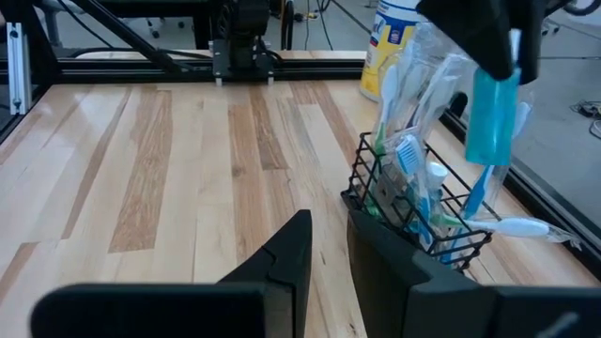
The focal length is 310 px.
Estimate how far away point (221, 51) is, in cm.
64.7
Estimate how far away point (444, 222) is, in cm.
27.2
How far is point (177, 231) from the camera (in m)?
0.35
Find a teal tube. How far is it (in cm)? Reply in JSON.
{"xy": [490, 113], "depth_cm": 20.3}
